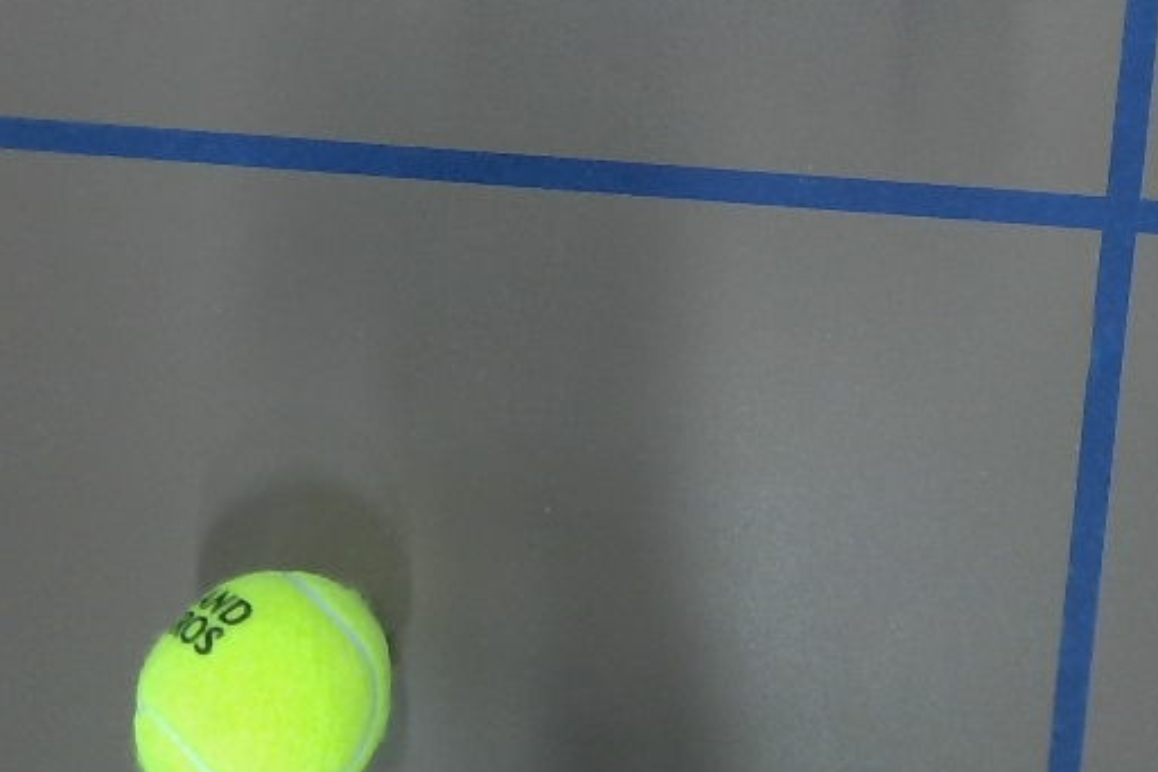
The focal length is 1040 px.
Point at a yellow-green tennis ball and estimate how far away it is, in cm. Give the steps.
Location: (269, 682)
Opposite edges: (141, 674), (389, 674)
Span in the image = 389 - 141 = 248 px
Real span ≈ 6.6 cm
Depth = focal length * real span / span in the image = 1040 * 6.6 / 248 = 27.7 cm
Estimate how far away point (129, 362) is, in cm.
33.2
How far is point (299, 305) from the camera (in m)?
0.328
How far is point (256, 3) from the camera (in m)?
0.323
